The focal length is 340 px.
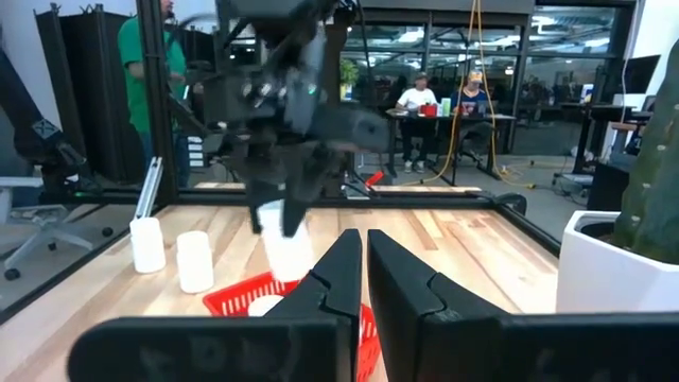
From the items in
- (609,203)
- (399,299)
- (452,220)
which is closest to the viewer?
(399,299)

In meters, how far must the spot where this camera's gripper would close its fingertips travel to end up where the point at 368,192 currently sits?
0.69

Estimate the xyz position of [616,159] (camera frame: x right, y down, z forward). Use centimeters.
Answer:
(245.6, -26.9, 298.4)

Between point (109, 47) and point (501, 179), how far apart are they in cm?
429.4

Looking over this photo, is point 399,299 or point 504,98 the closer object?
point 399,299

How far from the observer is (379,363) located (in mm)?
328

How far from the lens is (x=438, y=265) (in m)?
0.52

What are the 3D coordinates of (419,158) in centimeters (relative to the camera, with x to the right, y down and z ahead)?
(100.4, -38.2, 414.8)

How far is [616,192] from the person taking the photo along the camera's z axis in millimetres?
2767

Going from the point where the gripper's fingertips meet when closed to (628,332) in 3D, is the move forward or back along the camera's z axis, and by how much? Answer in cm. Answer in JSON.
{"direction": "back", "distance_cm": 7.4}

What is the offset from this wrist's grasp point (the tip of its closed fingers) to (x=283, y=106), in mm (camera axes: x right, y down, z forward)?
(-55, -90, 187)

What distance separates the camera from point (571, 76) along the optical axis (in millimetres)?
4270

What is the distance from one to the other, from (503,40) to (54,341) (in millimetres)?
5007

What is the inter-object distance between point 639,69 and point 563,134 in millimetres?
1387

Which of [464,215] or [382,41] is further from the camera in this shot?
[382,41]

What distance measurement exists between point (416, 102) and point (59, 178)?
3.58 metres

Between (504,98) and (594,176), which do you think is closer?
(594,176)

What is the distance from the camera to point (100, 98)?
343.7 cm

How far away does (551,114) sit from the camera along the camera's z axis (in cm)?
460.5

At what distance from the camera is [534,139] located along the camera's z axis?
186.79 inches

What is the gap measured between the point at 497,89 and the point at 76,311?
4888 millimetres

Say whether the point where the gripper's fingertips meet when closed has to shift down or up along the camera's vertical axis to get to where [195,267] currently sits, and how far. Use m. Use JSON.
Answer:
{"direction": "down", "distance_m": 0.079}

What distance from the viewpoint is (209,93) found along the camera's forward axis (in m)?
0.29

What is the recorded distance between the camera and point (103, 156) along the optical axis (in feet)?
11.99

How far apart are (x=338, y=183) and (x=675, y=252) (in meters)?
0.57

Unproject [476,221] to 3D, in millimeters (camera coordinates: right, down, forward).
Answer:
(286, 62, 699)

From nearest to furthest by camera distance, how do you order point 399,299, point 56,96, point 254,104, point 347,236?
point 399,299 → point 347,236 → point 254,104 → point 56,96
